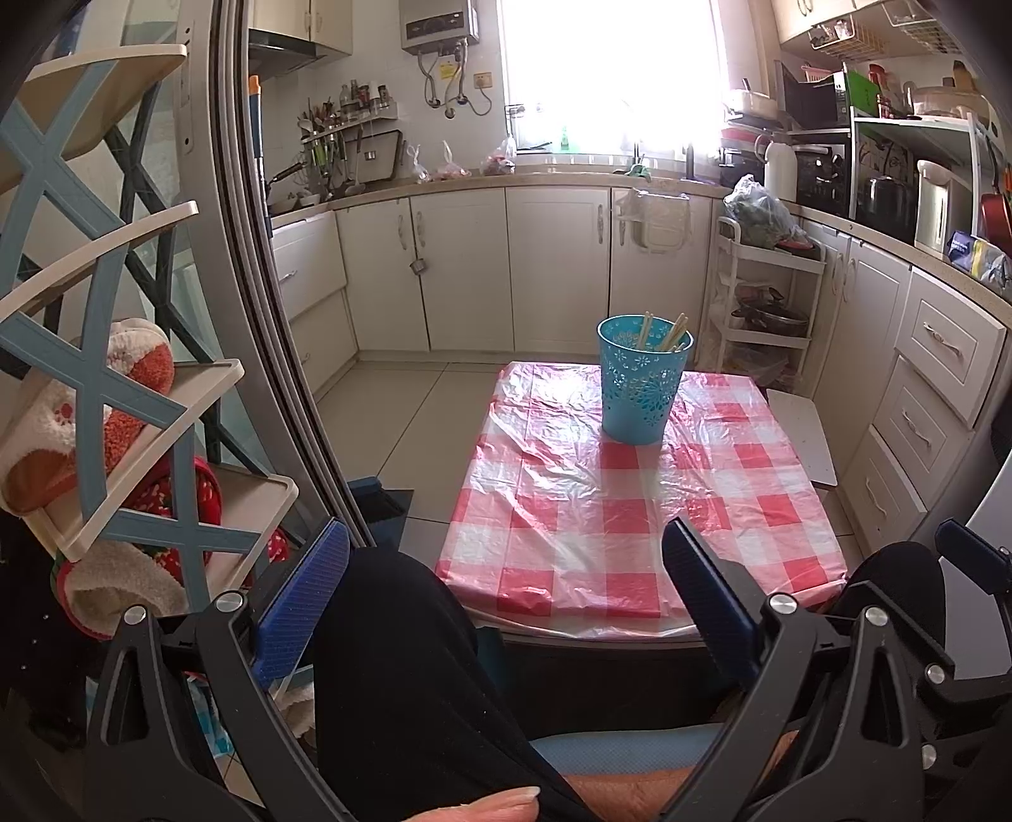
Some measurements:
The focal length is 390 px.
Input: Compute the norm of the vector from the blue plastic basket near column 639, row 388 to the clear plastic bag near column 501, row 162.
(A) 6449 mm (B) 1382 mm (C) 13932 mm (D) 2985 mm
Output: B
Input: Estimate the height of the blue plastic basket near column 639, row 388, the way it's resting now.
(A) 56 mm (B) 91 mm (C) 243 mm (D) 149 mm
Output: D
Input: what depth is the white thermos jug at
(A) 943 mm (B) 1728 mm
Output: A
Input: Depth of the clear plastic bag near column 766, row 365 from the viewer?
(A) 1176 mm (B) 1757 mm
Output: A
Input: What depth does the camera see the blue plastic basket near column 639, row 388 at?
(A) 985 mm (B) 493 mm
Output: B
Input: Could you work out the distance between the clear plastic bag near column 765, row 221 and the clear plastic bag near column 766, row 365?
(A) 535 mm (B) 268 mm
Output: A
